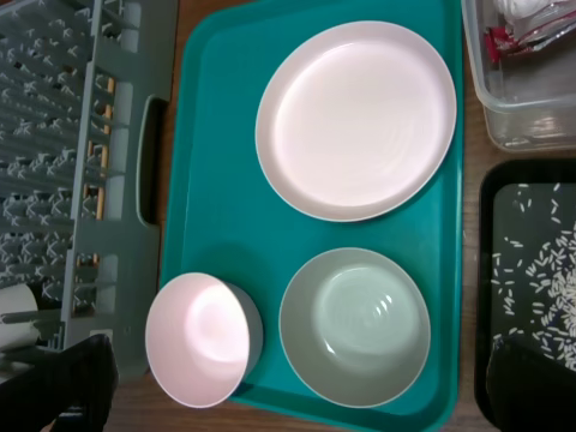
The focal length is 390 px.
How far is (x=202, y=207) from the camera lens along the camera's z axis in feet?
1.432

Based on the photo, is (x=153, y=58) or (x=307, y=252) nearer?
(x=307, y=252)

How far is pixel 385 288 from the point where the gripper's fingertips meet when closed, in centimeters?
24.8

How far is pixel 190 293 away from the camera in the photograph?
15.60 inches

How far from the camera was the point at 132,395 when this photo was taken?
0.446m

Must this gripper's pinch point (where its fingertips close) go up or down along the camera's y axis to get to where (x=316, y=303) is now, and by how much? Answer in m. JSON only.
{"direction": "down", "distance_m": 0.043}

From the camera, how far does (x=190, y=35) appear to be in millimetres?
483

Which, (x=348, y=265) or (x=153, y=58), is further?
(x=153, y=58)

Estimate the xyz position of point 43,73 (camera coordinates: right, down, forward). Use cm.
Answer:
(-30.8, -18.0, 49.6)

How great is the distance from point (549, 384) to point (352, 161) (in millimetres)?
300

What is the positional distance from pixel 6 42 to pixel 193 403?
547 mm

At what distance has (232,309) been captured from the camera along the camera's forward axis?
0.395 metres

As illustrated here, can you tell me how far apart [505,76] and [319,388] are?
11.69 inches

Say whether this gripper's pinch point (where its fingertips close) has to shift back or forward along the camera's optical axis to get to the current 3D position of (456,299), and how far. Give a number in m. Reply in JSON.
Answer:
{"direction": "forward", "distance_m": 0.203}

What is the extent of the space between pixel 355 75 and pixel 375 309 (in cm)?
21.8

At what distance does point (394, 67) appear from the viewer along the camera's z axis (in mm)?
352

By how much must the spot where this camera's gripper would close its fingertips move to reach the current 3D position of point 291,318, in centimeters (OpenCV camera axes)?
(0.0, 5.3, 23.8)

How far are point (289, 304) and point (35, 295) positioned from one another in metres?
0.353

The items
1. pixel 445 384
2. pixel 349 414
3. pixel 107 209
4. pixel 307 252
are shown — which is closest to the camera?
pixel 445 384

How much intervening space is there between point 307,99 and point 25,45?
1.325 ft

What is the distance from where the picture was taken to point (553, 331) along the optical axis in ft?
0.908

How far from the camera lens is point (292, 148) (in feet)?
1.268

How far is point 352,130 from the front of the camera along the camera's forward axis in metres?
0.364

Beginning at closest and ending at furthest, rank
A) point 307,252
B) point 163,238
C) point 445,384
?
point 445,384 < point 307,252 < point 163,238

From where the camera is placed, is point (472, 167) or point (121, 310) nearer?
point (472, 167)

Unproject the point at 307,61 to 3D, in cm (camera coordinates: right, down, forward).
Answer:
(2.0, -15.3, 38.4)

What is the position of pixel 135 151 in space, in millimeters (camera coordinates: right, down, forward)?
(-170, -71, 437)
